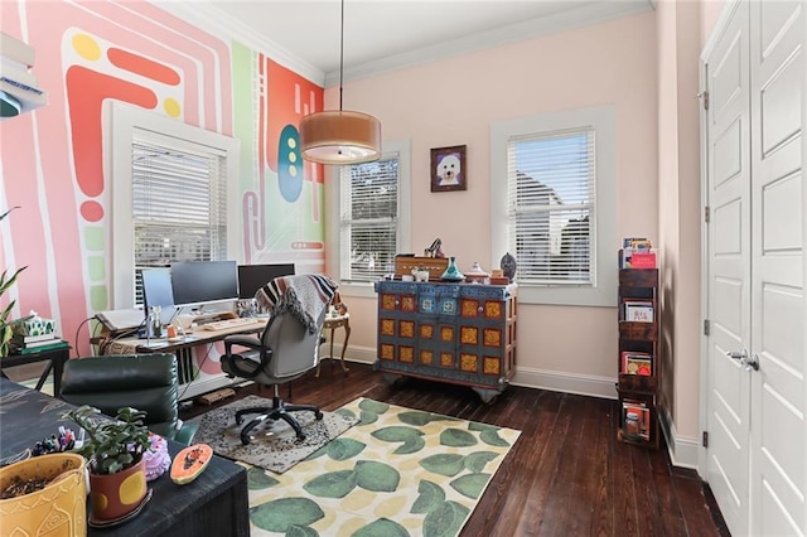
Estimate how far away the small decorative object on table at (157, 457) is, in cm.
93.7
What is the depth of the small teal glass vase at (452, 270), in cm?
372.1
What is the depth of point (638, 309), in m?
2.764
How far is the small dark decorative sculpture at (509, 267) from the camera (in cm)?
372.3
